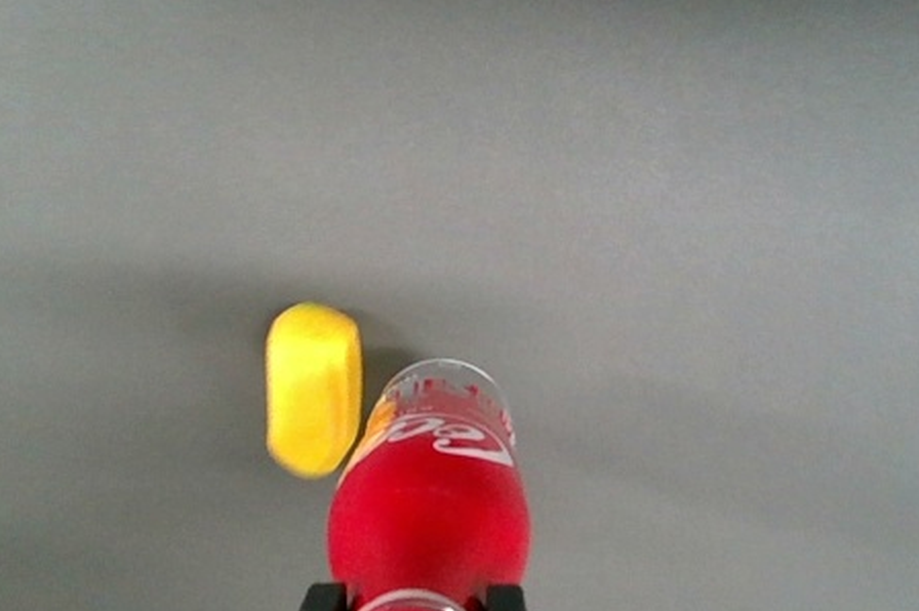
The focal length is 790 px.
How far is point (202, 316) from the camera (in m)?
0.398
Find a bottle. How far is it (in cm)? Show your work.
Pixel: (429, 530)
Endpoints: (340, 580), (515, 582)
Size in pixels = √((515 − 340)² + (582 − 580)²) = 175 px
Real size ≈ 3.6 cm
Depth = focal length × real size / size in pixels = 790 × 3.6 / 175 = 16.3 cm
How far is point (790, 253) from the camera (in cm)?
38.0
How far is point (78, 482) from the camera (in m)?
0.423
